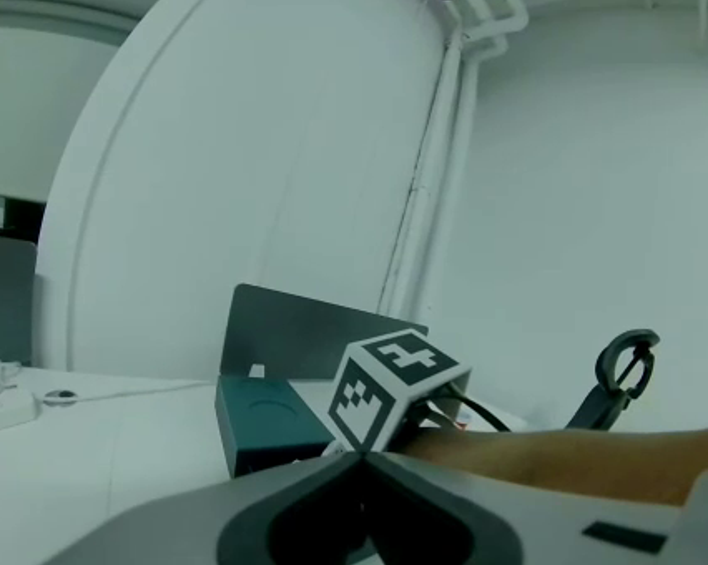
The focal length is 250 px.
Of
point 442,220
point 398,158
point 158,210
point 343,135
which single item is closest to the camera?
point 158,210

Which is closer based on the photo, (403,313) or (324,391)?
(324,391)

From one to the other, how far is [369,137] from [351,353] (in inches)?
37.40

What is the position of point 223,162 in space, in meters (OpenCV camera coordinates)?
(-0.336, -0.324, 0.609)

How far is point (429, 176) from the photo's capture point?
104.7 centimetres

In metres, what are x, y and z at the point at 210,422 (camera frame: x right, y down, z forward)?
(-0.274, 0.251, 0.385)

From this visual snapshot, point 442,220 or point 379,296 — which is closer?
point 379,296

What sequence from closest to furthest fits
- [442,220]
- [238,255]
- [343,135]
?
[238,255] → [343,135] → [442,220]

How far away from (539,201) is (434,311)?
2.259ft

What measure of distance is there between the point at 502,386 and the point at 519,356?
14.4 centimetres

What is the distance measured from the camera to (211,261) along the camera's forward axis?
2.023 feet

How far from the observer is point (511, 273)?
3.186 feet

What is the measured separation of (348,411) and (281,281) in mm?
637

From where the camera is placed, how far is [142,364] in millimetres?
505

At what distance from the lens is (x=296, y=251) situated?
0.774 metres

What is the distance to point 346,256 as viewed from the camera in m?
0.897

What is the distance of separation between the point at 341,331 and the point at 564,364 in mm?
860

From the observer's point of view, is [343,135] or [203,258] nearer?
[203,258]

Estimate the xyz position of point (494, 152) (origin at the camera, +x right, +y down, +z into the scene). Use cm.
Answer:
(69.1, -68.5, 113.9)

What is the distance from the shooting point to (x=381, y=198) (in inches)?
38.36

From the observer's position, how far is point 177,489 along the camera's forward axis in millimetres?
213

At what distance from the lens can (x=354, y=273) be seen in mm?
928

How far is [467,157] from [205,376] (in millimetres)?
1497
